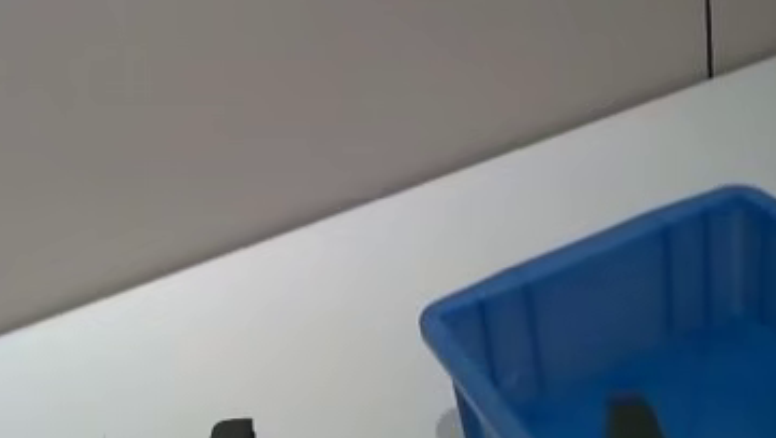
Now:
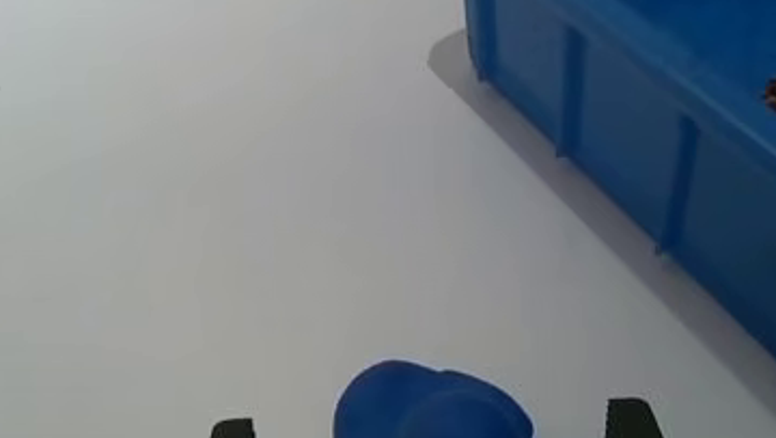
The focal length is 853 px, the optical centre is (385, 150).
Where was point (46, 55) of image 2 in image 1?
[153, 407]
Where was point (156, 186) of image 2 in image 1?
out of view
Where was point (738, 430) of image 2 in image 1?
out of view
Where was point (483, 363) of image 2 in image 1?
out of view
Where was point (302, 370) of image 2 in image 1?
out of view
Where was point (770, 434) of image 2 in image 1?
out of view
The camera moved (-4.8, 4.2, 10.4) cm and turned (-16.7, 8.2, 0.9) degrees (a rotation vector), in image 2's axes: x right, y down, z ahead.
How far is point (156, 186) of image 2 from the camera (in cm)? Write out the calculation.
Match in image 1: out of view, so can't triangulate
Depth ≈ 26.0 cm
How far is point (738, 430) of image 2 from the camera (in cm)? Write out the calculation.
Match in image 1: out of view, so can't triangulate
Depth ≈ 19.5 cm
